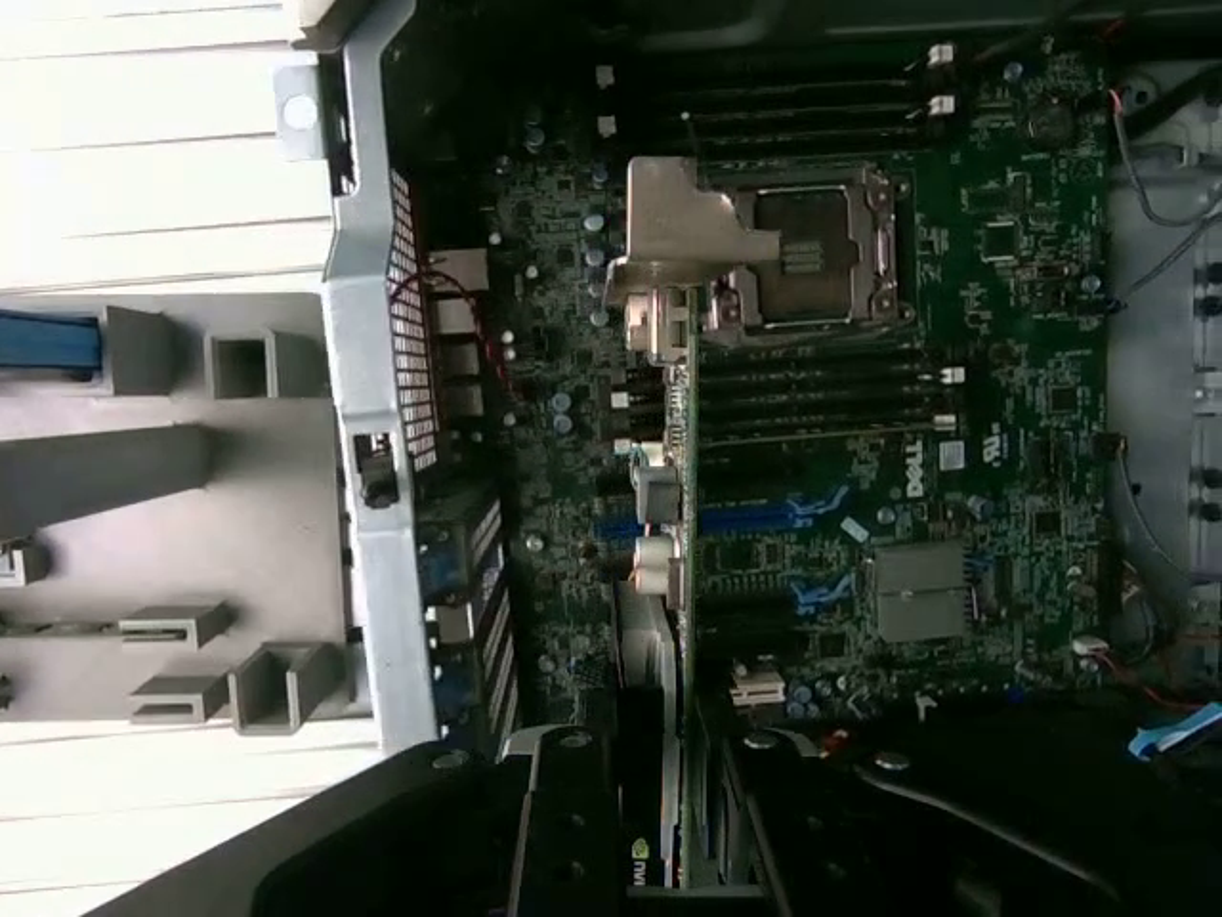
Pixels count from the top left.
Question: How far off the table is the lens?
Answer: roughly 0.360 m

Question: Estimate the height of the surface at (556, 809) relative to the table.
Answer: roughly 0.278 m

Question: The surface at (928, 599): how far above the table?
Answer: roughly 0.019 m

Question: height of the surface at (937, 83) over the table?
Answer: roughly 0.029 m

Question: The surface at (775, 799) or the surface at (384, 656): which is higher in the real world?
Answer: the surface at (775, 799)

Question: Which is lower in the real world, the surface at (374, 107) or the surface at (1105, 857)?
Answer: the surface at (374, 107)

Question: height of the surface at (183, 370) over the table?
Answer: roughly 0.000 m

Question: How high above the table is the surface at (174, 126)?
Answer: roughly 0.000 m

